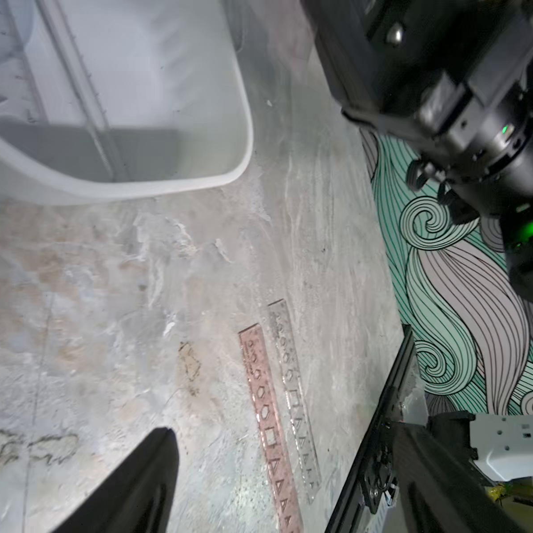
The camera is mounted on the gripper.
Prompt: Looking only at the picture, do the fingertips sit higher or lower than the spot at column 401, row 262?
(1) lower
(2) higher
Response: 1

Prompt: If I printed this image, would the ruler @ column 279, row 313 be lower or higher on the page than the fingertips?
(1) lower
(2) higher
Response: 2

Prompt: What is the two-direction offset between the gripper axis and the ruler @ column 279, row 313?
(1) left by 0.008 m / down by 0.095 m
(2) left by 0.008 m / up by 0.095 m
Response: 1

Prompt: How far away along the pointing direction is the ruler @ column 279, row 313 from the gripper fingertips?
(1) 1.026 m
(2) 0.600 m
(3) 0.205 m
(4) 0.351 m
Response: 3

